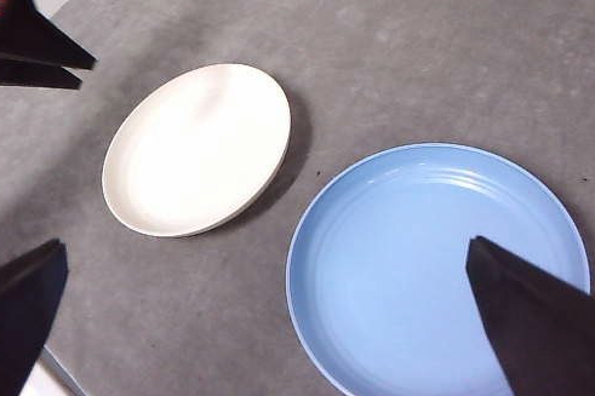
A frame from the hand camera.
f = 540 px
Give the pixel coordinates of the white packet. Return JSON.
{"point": null}
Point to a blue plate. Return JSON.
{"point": [433, 273]}
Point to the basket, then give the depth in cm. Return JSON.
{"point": null, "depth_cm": null}
